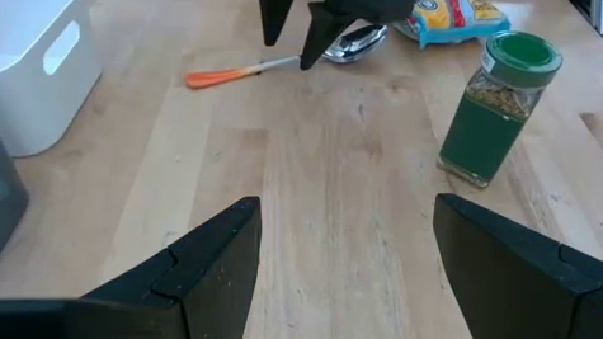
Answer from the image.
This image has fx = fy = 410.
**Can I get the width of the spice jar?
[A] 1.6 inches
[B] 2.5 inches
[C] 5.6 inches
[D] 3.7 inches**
A

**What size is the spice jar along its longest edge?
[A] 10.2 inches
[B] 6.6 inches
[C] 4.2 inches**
C

